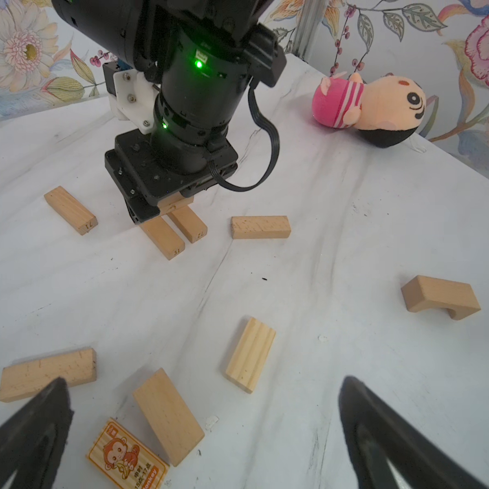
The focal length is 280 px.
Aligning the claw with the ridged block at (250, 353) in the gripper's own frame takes 4.6 centimetres right and 12.3 centimetres down.
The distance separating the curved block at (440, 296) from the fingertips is 32.4 centimetres.
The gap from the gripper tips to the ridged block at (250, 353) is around 18.2 centimetres.
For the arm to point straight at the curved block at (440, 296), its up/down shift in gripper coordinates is 9.8 centimetres down.
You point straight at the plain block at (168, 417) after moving 2.8 centimetres left and 12.7 centimetres down.
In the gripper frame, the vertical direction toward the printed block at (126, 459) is down.
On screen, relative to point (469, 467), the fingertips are higher.
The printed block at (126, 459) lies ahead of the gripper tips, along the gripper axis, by 5.6 centimetres.
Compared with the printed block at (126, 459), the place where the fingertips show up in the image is higher.
